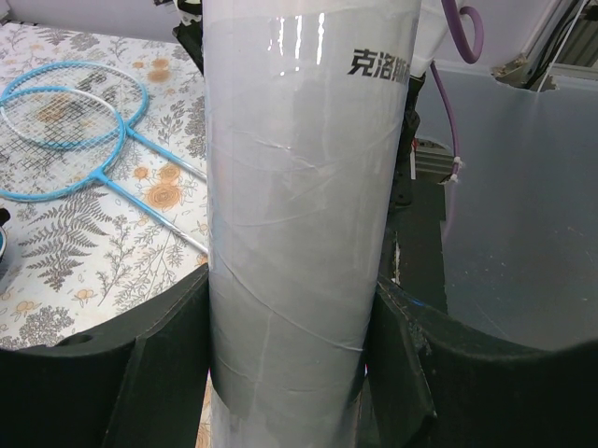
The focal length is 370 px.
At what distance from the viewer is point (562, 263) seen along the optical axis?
0.440m

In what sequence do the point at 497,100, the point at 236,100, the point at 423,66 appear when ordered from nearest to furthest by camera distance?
the point at 236,100
the point at 423,66
the point at 497,100

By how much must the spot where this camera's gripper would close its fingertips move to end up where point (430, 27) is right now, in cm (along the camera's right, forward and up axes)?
(14.1, 21.6, 22.0)

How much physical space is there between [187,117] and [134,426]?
562 millimetres

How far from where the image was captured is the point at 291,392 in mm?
103

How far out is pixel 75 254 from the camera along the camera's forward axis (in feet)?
1.377

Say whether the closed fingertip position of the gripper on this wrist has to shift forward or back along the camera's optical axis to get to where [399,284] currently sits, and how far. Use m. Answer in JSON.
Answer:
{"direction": "forward", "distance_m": 0.263}

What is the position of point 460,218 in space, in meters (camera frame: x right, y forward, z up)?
(0.219, 0.474, 0.011)

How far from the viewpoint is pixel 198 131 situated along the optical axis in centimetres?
55.3

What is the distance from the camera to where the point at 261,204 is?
91 millimetres

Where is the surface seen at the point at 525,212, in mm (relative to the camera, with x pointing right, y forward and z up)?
(313, 485, 20)

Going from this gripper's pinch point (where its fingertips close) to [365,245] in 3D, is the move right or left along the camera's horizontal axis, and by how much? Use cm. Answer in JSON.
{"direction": "right", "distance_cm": 2.1}

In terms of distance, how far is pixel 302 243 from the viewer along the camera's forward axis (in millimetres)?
92

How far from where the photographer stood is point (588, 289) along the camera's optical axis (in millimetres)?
421

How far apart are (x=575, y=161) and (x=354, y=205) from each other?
0.624m

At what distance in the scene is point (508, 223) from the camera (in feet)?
1.553

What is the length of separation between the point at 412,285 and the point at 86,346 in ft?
1.281

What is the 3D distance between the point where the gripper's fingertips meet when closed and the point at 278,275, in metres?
0.055

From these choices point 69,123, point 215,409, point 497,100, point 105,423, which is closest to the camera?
point 105,423

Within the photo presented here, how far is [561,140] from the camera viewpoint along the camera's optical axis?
0.576 metres

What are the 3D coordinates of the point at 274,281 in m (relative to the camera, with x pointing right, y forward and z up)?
(-0.005, 0.095, -0.014)

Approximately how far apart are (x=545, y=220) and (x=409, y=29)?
0.498m

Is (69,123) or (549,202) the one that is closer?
(549,202)

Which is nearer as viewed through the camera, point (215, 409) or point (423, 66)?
point (215, 409)

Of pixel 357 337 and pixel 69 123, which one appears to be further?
pixel 69 123

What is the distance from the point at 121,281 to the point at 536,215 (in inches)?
20.72
